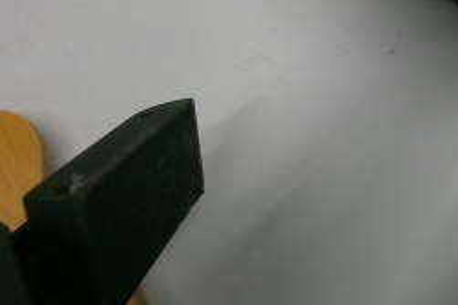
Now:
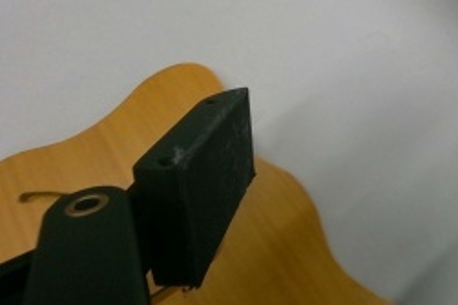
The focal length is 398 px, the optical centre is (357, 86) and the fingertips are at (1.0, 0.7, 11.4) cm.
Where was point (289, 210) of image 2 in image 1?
out of view
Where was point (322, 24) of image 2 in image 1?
[192, 48]
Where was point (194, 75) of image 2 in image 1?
[2, 129]
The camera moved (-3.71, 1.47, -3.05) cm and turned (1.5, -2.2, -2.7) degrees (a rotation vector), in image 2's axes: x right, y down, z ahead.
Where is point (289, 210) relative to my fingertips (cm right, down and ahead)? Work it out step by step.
Match in image 1: out of view, so can't triangulate
Depth by eye ≈ 12.2 cm
Right of the camera = (x − centre x) × depth ÷ focal length = (289 − 357) × 12.2 ÷ 398 = -2.1 cm
Down from the camera = (y − centre y) × depth ÷ focal length = (210 − 86) × 12.2 ÷ 398 = 3.8 cm
From the fingertips = (right, down, depth) − fingertips = (-2.1, 3.8, 12.2) − (1.0, 0.7, 11.4) = (-3.1, 3.1, 0.8) cm
Between the fingers? no
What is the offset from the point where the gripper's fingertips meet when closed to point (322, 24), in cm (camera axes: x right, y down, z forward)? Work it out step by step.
Match in image 1: (192, 48)
Lens distortion: small
Without the rotation = (192, 48) rotated by (-1.5, 2.2, 2.7) degrees = (212, 52)
Disparity in x = 212 − 322 = -110 px
Pixels from centre = 212 − 357 = -145 px
Depth = (focal length × move right − pixels from centre × move ahead) ÷ disparity = (398 × (-3.71) − (-145) × (-3.05)) ÷ (-110) = (-1476.58 − 442.25) ÷ (-110) = -1918.83 ÷ (-110) = 17.4 cm
Right of the camera = (x − centre x) × depth ÷ focal length = (322 − 357) × 17.4 ÷ 398 = -1.5 cm
Down from the camera = (y − centre y) × depth ÷ focal length = (24 − 86) × 17.4 ÷ 398 = -2.7 cm
From the fingertips = (right, down, depth) − fingertips = (-1.5, -2.7, 17.4) − (1.0, 0.7, 11.4) = (-2.5, -3.4, 6.0) cm
Between the fingers? no
